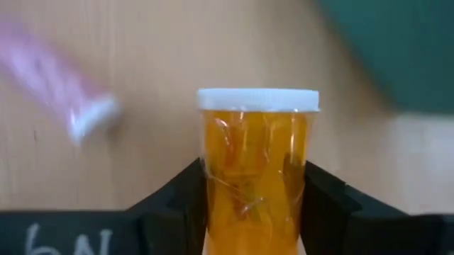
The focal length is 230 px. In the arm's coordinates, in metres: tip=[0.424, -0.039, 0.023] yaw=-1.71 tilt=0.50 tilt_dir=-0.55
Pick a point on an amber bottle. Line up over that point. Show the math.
Amber bottle: pixel (257, 170)
Spot straight below the gripper: (248, 166)
Error right in the image ≈ -0.007 m (measured in the arm's xy plane; from this camera angle, the point appears right of the landing spot)
Error up in the image ≈ 0.001 m
Image right, in the arm's axes = (cos(yaw), sin(yaw)) = (cos(-1.71), sin(-1.71)) = (-0.139, -0.990)
Image up, in the arm's axes = (-sin(yaw), cos(yaw)) = (0.990, -0.139)
Move = error right · image right + error up · image up = -0.007 · (-0.139, -0.990) + 0.001 · (0.990, -0.139) = (0.002, 0.007) m
Goal = tip + move = (0.424, -0.039) + (0.002, 0.007) = (0.426, -0.032) m
Distance to move = √(0.002² + 0.007²) = 0.007 m
Lined up already (within 0.02 m)? 0.007 < 0.02, so yes
